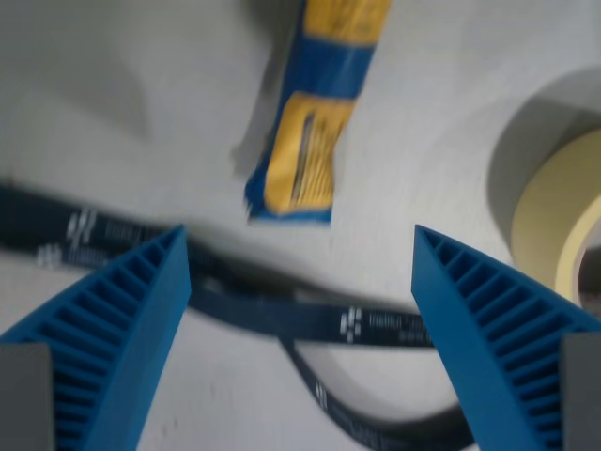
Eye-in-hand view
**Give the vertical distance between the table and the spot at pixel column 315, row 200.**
1.0 inches

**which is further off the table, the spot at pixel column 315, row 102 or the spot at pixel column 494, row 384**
the spot at pixel column 494, row 384

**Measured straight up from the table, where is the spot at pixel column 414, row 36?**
0.0 inches

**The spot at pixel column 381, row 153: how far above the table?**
0.0 inches

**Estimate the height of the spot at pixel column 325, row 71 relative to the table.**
1.3 inches

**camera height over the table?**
10.0 inches

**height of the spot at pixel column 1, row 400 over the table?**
7.1 inches

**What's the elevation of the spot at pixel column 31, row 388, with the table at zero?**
7.1 inches

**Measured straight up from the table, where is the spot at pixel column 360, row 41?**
1.3 inches

